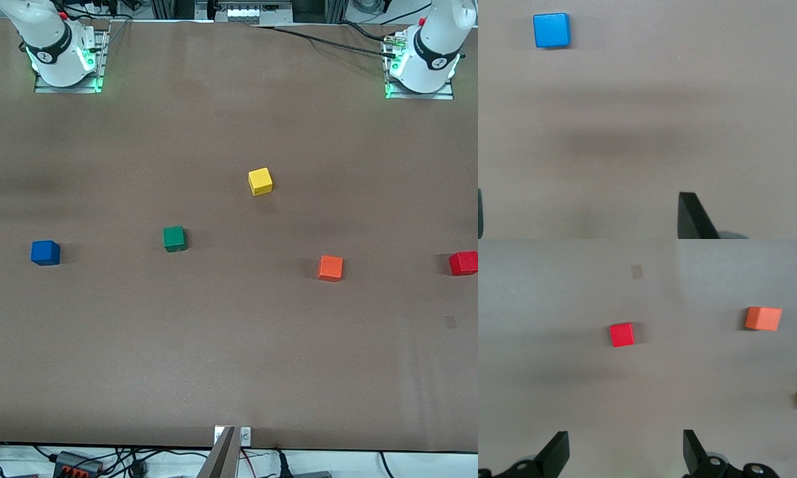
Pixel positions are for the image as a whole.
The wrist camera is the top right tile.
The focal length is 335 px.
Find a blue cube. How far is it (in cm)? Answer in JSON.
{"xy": [551, 29], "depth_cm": 50.8}
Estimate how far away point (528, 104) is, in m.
0.575
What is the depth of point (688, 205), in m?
0.133
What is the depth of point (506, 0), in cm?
54.6
